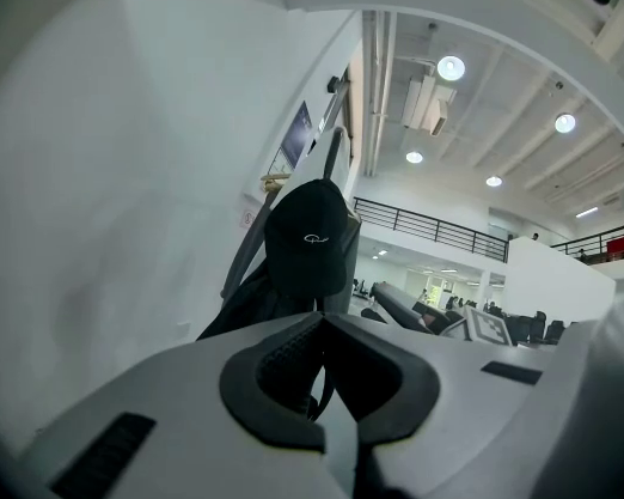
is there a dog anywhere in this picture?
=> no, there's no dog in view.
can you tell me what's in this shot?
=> a wide-angle view past a gripper's dark jaws shows a black cap with a small white logo near a white wall, with a bright two-level room and ceiling lights behind it.
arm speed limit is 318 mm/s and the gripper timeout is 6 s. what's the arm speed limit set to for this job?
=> the arm speed limit is 318 mm/s.
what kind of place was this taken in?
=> it's a large indoor space with white walls, a high ceiling and an upper level, like an open office.
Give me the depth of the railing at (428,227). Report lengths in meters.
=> 5.76 metres
